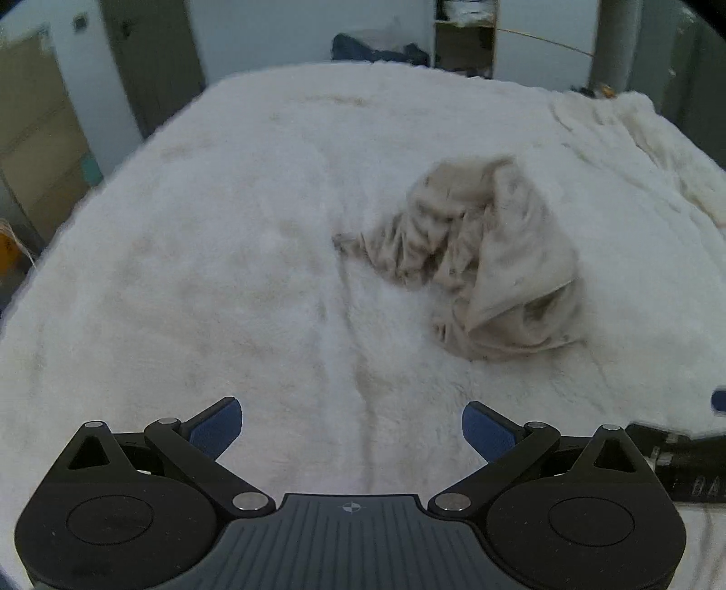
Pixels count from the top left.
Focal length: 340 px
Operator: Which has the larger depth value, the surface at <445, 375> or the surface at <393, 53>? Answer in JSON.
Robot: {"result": "surface at <393, 53>"}
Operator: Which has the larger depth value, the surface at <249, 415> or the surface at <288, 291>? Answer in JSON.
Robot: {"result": "surface at <288, 291>"}
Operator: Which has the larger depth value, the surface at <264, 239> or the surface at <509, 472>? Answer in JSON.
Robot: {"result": "surface at <264, 239>"}
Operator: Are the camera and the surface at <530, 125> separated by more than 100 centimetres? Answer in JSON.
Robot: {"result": false}
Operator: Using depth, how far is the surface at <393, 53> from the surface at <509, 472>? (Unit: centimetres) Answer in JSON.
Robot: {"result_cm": 195.4}
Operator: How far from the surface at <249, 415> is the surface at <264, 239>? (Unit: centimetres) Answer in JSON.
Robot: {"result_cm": 24.7}
